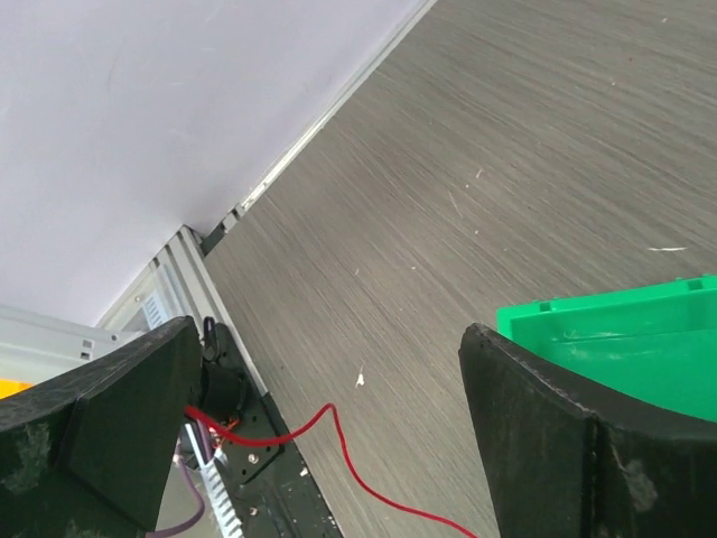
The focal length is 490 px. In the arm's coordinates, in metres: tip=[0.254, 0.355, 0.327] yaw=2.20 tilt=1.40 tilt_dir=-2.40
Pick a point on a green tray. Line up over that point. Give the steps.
Green tray: at (699, 344)
Going straight down, the gripper lands at: (541, 456)
Offset right in the picture ≈ 0.125 m
Offset up in the picture ≈ 0.065 m
Picture right, in the arm's axes = (cos(yaw), sin(yaw)) = (cos(2.20), sin(2.20)) = (-0.589, 0.808)
Picture up, in the arm's axes = (-sin(yaw), cos(yaw)) = (-0.808, -0.589)
Move = offset right × picture right + offset up × picture up = 0.125 × (-0.589, 0.808) + 0.065 × (-0.808, -0.589) = (-0.126, 0.063) m
Target = tip + move = (0.254, 0.355) + (-0.126, 0.063) = (0.128, 0.418) m
Length of the move = √((-0.126)² + 0.063²) = 0.141 m
Already lined up (within 0.02 m)? 0.141 ≥ 0.02, so no
